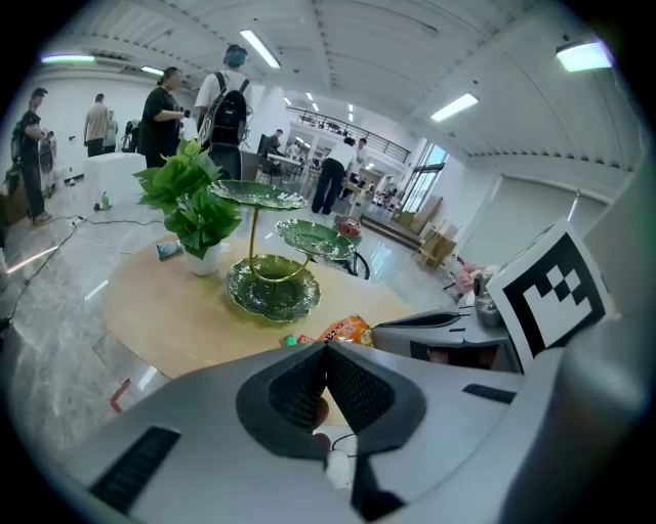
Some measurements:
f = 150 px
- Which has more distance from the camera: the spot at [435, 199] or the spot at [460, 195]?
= spot at [435, 199]
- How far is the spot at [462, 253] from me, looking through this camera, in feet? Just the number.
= 9.0
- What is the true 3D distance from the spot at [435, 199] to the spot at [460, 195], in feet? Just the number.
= 2.6
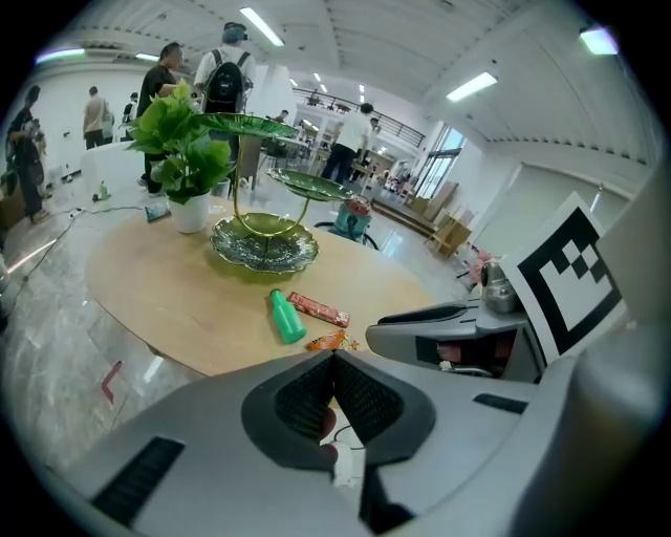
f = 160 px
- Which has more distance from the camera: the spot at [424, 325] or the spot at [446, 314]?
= spot at [446, 314]
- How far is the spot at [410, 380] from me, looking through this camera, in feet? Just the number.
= 0.2
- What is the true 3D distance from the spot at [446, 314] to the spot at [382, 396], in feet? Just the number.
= 0.4
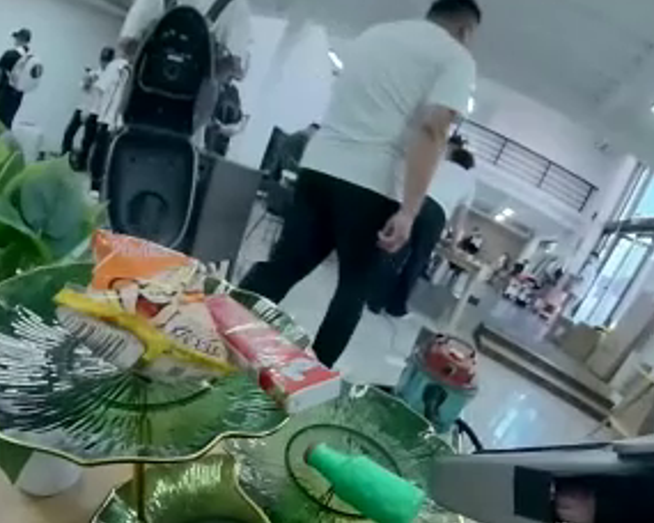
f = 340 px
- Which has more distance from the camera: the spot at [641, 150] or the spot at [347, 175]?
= spot at [641, 150]
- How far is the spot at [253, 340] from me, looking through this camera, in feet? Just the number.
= 0.5
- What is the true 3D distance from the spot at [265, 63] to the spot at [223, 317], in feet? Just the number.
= 15.7
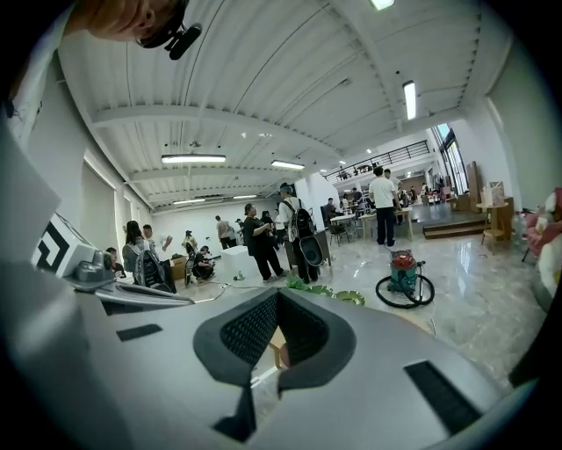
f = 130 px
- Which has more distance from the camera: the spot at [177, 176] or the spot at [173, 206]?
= spot at [173, 206]
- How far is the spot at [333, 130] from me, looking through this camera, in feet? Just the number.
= 8.5
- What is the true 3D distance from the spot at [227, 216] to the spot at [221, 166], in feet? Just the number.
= 8.7
